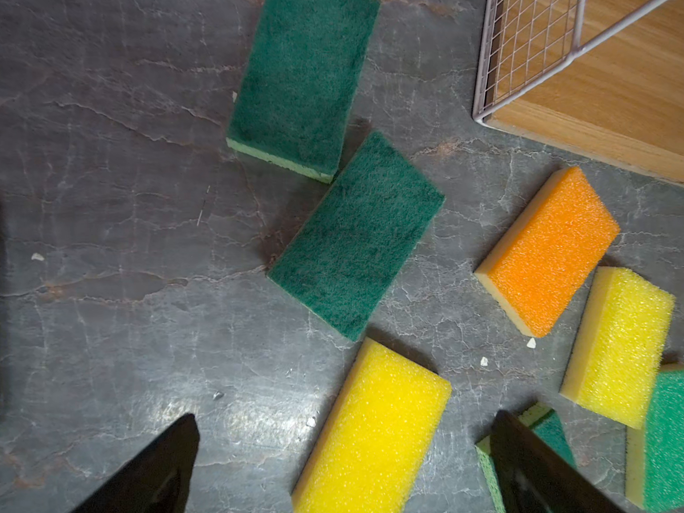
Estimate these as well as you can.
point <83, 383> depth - 17.7 cm
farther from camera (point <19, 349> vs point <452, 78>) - Point <452, 78>
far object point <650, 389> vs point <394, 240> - Point <650, 389>
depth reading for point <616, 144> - 25.7 cm
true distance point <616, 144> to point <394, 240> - 22.2 cm
